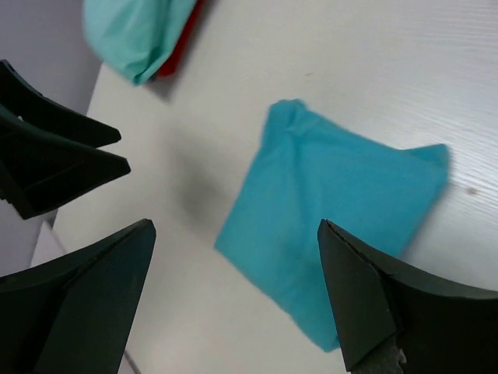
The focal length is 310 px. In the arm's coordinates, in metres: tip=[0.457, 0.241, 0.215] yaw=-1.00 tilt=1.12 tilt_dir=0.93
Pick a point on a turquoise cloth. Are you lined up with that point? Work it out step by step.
Turquoise cloth: pixel (313, 171)
Where the gripper would land, going straight down: (359, 225)
Error right in the image: about -0.038 m
Error up in the image: about 0.057 m
Image right, in the arm's axes = (cos(yaw), sin(yaw)) = (cos(-1.00), sin(-1.00)) = (0.540, -0.841)
Image up, in the arm's axes = (-sin(yaw), cos(yaw)) = (0.841, 0.540)
Move = error right * image right + error up * image up = -0.038 * (0.540, -0.841) + 0.057 * (0.841, 0.540) = (0.027, 0.063) m
Goal = tip + move = (0.457, 0.241) + (0.027, 0.063) = (0.484, 0.304) m
Length of the move = sqrt(0.027^2 + 0.063^2) = 0.069 m
Lined up (within 0.02 m)? 0.069 >= 0.02, so no
